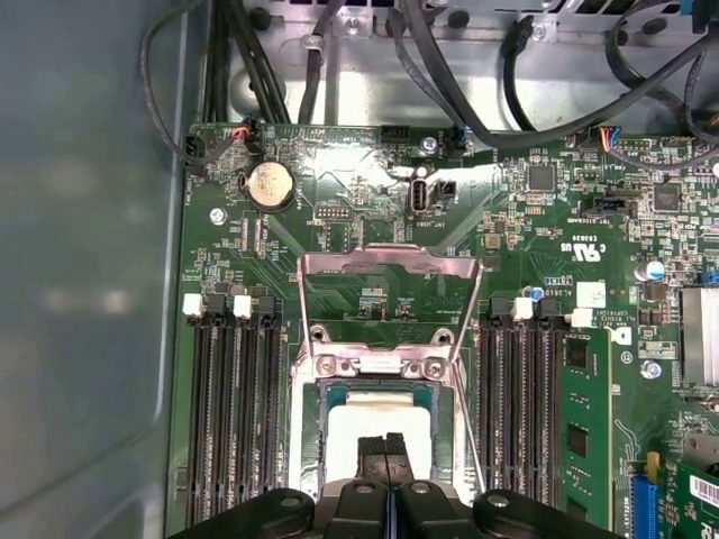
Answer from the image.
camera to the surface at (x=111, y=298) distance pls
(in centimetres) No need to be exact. 15 cm.
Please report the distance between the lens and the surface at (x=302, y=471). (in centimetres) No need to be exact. 19 cm.
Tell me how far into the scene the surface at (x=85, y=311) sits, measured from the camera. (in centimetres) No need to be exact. 14 cm.
